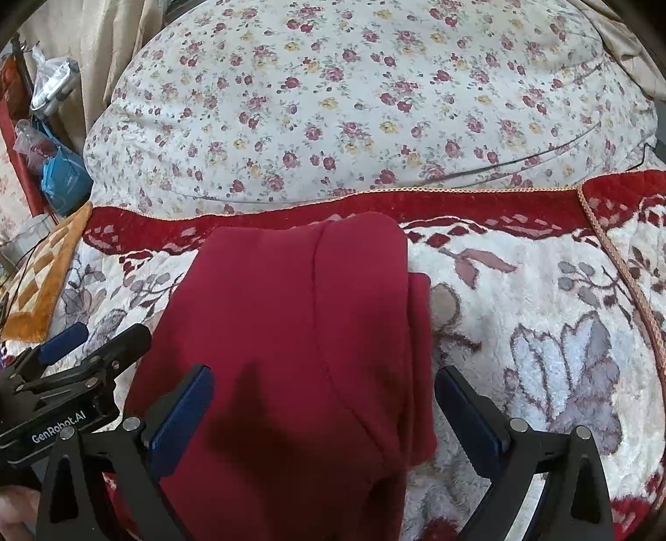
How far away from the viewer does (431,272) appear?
0.244 meters

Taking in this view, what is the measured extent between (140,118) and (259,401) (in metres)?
0.730

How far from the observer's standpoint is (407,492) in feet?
0.372

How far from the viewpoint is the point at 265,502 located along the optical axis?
85 mm

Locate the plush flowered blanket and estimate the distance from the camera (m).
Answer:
(525, 320), 0.177 m

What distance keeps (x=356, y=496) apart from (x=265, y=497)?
0.042 metres

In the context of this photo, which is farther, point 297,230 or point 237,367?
point 297,230

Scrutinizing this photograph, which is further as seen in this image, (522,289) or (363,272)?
(522,289)

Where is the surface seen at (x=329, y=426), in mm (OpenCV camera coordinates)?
(-1, 69, 104)

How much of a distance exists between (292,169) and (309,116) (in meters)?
0.098

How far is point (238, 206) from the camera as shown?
47.5 centimetres

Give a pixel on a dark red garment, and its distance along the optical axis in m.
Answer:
[294,338], 0.140 m

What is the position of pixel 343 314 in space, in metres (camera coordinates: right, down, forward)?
(0.005, 0.024, 0.141)

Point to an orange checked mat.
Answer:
(46,272)

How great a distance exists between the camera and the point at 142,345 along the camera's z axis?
0.416 ft

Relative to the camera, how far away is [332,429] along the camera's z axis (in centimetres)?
10.3

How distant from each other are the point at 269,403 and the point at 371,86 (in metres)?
0.455

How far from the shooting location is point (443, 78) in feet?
1.112

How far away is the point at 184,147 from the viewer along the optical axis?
1.517ft

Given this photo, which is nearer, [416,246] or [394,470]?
[394,470]
